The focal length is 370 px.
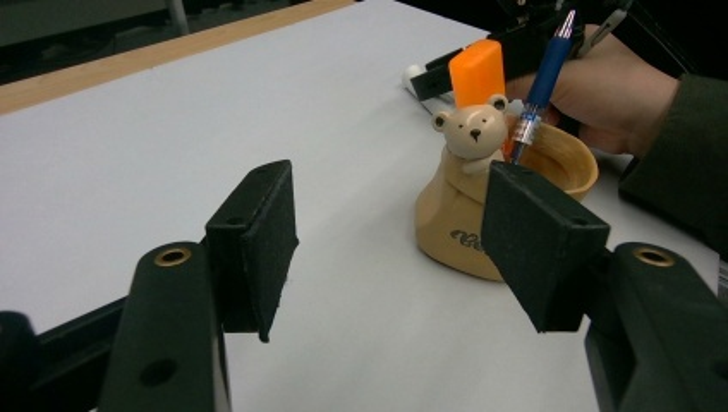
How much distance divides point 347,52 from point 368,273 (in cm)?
31.9

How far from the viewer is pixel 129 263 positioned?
0.703ft

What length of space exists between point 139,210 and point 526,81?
0.957ft

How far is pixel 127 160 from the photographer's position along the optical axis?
0.917 ft

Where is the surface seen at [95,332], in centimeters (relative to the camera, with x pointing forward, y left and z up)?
(6.5, 4.7, -2.3)

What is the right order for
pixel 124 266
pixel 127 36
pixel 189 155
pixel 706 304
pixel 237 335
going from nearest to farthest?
pixel 706 304, pixel 237 335, pixel 124 266, pixel 189 155, pixel 127 36

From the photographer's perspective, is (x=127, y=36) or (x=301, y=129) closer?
(x=301, y=129)

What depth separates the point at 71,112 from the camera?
316 mm

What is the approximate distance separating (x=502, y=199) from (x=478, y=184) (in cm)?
8.6

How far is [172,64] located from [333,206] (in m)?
0.267

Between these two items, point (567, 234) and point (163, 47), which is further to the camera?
point (163, 47)

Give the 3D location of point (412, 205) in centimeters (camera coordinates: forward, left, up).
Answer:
(27.0, -3.7, 0.0)

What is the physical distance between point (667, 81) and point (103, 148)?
1.367 ft

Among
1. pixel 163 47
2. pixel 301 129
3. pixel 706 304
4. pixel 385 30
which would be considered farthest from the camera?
pixel 385 30

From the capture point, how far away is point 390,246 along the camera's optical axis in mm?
241

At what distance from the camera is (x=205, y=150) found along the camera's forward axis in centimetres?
29.5

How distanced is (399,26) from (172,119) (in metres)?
0.346

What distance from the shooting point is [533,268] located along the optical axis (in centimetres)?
8.7

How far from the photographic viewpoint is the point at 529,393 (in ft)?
0.593

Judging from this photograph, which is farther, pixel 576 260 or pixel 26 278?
pixel 26 278

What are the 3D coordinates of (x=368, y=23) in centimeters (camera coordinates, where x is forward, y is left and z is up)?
(52.5, -0.9, 25.8)

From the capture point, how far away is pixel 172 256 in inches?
2.90

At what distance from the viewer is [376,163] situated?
0.989 ft
